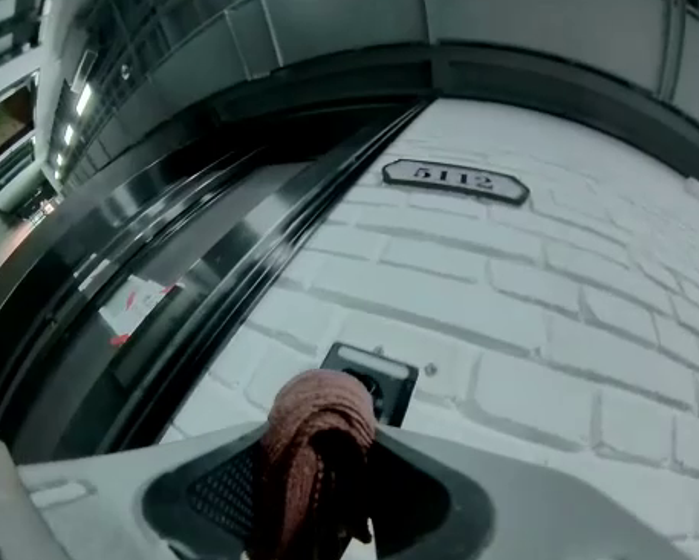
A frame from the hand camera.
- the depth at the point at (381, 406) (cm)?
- ~14.4 cm
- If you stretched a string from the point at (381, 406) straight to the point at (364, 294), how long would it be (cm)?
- ~12.6 cm
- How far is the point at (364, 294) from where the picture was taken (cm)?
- ~24.8 cm
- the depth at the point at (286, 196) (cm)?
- ~34.5 cm
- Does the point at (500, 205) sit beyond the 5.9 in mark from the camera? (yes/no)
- Yes
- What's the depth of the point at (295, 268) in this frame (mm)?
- ~288 mm
